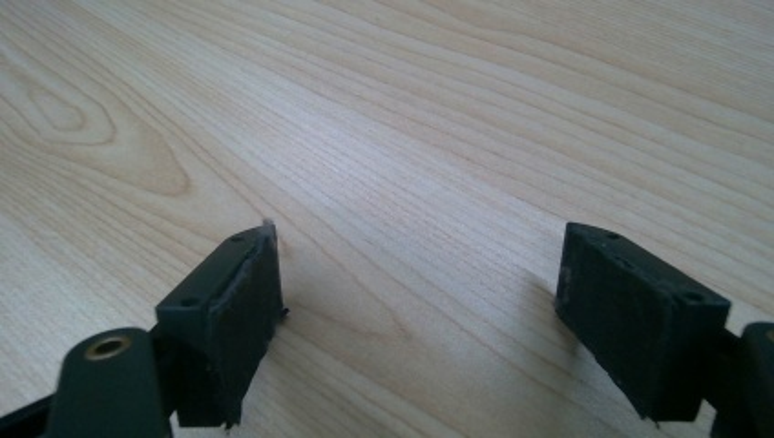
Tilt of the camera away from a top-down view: 30 degrees
